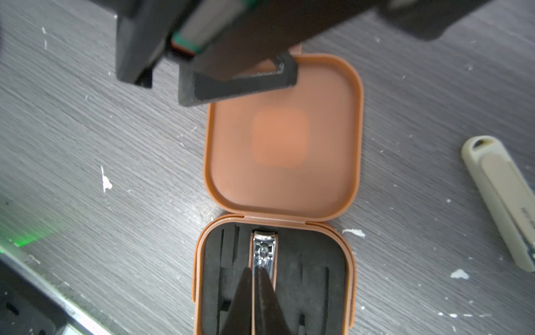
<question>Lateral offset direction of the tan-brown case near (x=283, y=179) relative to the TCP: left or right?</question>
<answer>The tan-brown case near (x=283, y=179)? right.</answer>
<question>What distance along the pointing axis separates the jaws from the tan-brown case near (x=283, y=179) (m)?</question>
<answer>Looks like 0.051 m.</answer>
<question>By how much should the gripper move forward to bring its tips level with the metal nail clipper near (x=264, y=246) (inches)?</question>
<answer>1.3 in along the approach axis.</answer>
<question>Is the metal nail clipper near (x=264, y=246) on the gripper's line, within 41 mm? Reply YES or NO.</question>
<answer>YES</answer>
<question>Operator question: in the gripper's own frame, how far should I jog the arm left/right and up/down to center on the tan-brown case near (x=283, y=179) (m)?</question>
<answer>Move the gripper 0.015 m right and 0.023 m up.</answer>
